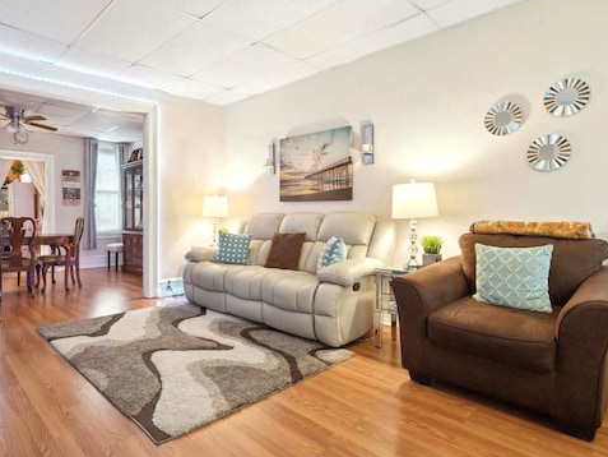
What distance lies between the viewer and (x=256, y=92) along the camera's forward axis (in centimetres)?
473

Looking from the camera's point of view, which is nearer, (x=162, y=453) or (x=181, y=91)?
(x=162, y=453)

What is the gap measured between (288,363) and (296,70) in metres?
2.99

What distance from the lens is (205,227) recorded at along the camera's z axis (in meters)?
5.09

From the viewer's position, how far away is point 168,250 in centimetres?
467

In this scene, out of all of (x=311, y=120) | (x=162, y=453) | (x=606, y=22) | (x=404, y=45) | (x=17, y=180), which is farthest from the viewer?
(x=17, y=180)

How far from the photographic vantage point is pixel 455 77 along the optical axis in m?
3.26

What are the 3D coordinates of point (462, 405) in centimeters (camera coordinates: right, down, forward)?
(85, 97, 222)

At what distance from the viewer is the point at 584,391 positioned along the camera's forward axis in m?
1.91

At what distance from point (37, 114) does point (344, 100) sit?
14.6 ft

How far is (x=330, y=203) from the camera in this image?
4167 millimetres

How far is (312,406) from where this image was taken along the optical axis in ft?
6.94

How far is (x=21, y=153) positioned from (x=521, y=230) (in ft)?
24.3

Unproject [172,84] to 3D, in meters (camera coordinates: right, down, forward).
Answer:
(-1.56, -1.70, 4.32)

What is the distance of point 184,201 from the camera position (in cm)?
481

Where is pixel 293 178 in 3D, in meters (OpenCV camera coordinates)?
(-0.13, -0.59, 4.42)

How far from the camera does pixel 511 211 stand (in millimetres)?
3033

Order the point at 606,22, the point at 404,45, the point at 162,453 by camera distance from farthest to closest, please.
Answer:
the point at 404,45 > the point at 606,22 > the point at 162,453

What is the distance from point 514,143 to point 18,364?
12.8 feet

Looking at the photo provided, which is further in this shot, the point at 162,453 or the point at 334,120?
the point at 334,120

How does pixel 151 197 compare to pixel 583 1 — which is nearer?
pixel 583 1

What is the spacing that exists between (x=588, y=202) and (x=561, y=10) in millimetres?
1325

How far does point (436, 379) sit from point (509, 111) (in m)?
2.01
